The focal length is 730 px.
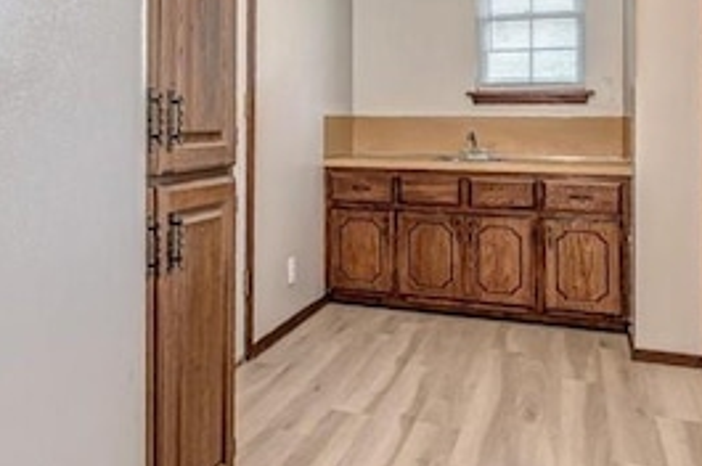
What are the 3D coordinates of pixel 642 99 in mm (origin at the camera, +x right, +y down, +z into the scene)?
(1265, -618, 3381)

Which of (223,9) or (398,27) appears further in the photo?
(398,27)

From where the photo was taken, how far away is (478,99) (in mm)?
4496

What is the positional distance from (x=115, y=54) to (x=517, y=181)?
326 cm

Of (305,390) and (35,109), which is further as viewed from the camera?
(305,390)

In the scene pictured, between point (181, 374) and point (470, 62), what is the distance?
3282mm

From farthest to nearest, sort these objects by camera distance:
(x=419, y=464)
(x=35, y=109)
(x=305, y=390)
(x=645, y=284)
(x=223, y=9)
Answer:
(x=645, y=284)
(x=305, y=390)
(x=419, y=464)
(x=223, y=9)
(x=35, y=109)

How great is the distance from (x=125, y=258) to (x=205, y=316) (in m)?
0.95

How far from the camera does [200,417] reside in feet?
6.10

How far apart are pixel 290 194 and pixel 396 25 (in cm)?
157

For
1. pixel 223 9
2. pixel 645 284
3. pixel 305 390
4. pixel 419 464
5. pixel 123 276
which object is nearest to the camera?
pixel 123 276

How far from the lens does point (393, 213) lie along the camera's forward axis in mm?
4100

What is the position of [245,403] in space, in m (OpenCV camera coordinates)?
(-0.41, 0.62, 2.83)

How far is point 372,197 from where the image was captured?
4.10 m

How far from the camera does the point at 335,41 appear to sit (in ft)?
13.9

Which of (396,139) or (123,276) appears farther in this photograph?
(396,139)

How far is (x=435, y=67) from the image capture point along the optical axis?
4.54m

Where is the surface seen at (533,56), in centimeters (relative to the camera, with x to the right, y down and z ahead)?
(107, -107, 441)

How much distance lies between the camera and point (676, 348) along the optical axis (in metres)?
3.49

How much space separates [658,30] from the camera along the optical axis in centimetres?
330

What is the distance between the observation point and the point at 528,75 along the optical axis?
4.43 meters

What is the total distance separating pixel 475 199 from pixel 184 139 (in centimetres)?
253

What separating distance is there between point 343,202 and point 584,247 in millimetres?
1240
